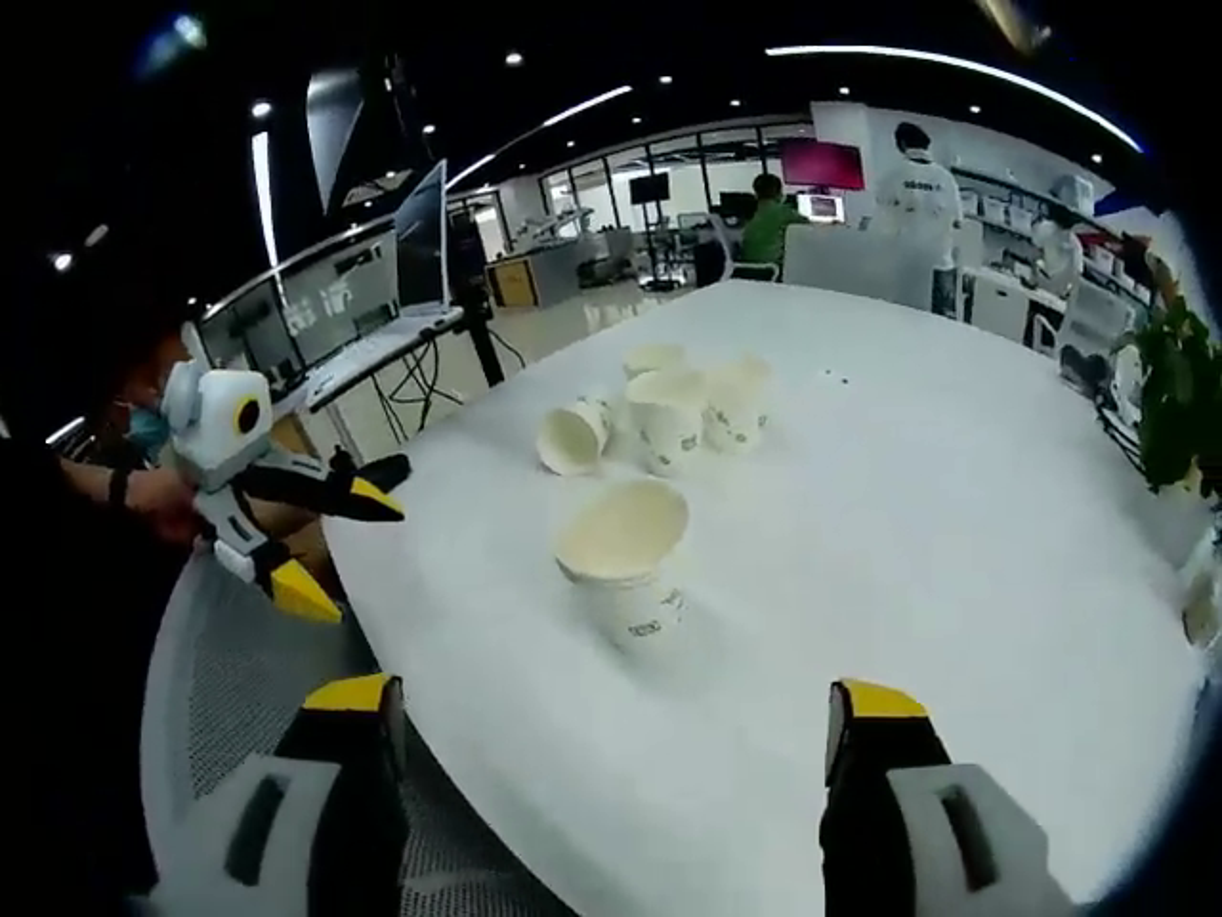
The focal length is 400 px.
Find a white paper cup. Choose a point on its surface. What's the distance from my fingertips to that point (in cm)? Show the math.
Where the fingertips would meet: at (646, 654), depth ≈ 12.8 cm
White paper cup: at (575, 430), depth ≈ 38.7 cm
Forward = object depth - fingertip depth = 38.7 - 12.8 = 25.9 cm
Right of the fingertips ≈ -4.7 cm
Down from the fingertips ≈ -11.3 cm
Straight-line distance = √(forward² + right² + down²) = √(25.9² + (-4.7)² + (-11.3)²) = 28.6 cm
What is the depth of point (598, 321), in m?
3.555
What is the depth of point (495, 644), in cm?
27.0
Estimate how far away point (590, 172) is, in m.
4.579
